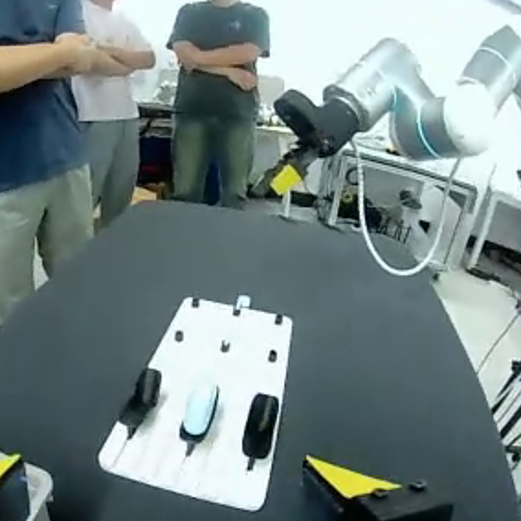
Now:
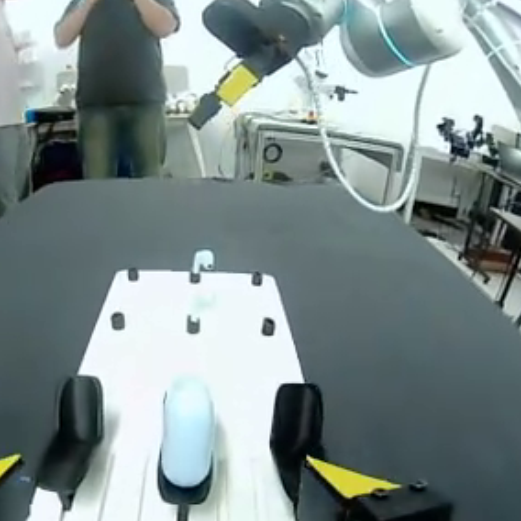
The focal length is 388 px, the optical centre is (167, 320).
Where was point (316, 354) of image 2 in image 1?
[301, 381]
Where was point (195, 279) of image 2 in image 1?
[236, 313]
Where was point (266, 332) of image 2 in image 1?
[270, 360]
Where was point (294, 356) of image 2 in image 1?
[283, 379]
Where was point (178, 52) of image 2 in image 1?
[276, 65]
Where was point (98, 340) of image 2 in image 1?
[164, 346]
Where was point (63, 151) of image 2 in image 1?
[158, 146]
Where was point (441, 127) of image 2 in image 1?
[520, 173]
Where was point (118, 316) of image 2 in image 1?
[179, 333]
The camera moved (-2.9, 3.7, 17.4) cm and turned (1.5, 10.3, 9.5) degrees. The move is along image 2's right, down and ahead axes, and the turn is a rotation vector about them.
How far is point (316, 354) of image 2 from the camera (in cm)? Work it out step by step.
Same point in image 1: (301, 381)
Lens distortion: too large to triangulate
Depth by eye: about 29.4 cm
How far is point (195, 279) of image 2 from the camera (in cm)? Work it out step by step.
Same point in image 1: (236, 313)
Lens distortion: small
Without the rotation = (236, 313) rotated by (-1.5, -10.3, -9.5) degrees = (165, 318)
Parallax in y = 318 - 279 = 39 px
Pixels from centre = 318 - 320 = -2 px
Depth = (focal length * move down - pixels from centre * move ahead) / parallax = (388 * 3.7 - (-2) * 17.4) / 39 = (1435.6 - (-34.8)) / 39 = 1470.4 / 39 = 37.7 cm
